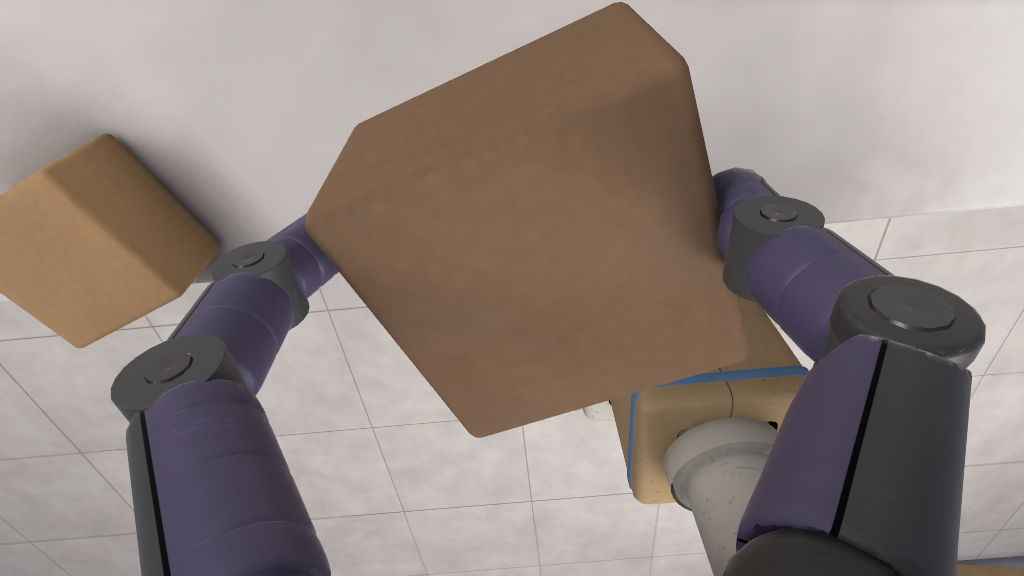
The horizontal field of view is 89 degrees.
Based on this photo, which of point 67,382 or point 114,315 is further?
point 67,382

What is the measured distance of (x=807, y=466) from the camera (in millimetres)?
62

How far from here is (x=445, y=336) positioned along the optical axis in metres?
0.137

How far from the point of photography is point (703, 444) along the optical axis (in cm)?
51.8

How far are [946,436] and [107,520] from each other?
267.2cm

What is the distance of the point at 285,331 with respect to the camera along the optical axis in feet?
0.363

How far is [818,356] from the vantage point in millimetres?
92

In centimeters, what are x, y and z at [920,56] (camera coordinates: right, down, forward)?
(23.3, -13.2, 29.8)

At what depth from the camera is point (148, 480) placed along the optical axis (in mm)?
69

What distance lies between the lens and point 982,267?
4.720 ft

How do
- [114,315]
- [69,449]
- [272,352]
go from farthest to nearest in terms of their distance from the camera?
[69,449] > [114,315] > [272,352]

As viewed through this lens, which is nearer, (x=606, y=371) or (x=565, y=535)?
(x=606, y=371)

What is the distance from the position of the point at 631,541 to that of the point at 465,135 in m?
2.437

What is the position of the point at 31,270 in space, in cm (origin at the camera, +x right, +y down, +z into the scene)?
(-26.9, -1.0, 29.2)

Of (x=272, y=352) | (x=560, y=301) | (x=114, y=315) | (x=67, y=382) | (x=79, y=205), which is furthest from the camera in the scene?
(x=67, y=382)

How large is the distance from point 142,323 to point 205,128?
144.5cm

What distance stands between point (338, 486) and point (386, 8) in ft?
6.428

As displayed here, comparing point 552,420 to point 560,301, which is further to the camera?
point 552,420

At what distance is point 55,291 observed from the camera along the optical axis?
0.988ft

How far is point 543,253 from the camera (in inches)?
4.79

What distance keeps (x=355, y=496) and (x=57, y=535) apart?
3.998 feet

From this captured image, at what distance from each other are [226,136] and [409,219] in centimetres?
25.8

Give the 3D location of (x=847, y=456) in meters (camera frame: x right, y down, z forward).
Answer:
(0.039, 0.020, 0.061)
